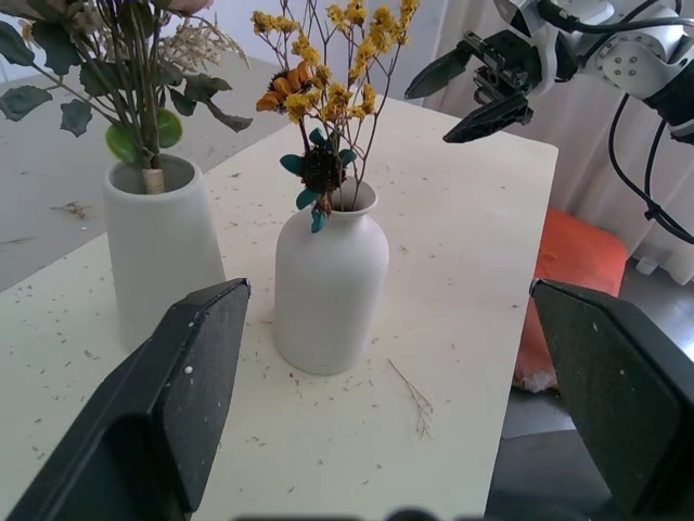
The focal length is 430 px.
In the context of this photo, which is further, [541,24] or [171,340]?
[541,24]

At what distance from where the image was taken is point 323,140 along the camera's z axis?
0.23 meters

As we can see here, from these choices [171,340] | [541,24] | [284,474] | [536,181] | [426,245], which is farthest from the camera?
[536,181]

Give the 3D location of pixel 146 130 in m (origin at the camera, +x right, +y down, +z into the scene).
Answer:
(-0.118, -0.079, 0.248)

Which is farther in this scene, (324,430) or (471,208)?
(471,208)

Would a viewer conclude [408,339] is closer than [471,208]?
Yes

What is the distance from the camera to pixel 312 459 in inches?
10.73

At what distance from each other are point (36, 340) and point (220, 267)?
15.0 centimetres

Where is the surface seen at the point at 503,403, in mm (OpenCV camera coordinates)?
(117, 104, 323)

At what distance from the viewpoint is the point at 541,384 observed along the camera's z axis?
1227 millimetres

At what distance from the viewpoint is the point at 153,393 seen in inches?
2.38

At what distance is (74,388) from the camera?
28.8 cm

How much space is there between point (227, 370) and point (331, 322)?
19.9cm

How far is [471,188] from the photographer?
1.871 feet

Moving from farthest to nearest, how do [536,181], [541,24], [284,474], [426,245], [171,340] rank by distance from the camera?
[536,181], [426,245], [541,24], [284,474], [171,340]

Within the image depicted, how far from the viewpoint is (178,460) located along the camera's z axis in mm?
64

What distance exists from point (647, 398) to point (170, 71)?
0.27m

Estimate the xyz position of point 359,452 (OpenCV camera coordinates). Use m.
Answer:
(0.007, 0.123, 0.280)

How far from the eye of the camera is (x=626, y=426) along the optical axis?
70 millimetres

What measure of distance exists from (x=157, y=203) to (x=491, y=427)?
266 millimetres

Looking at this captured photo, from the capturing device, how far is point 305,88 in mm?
201

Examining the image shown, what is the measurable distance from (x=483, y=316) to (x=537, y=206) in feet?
0.80

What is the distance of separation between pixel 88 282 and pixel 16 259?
0.07 m
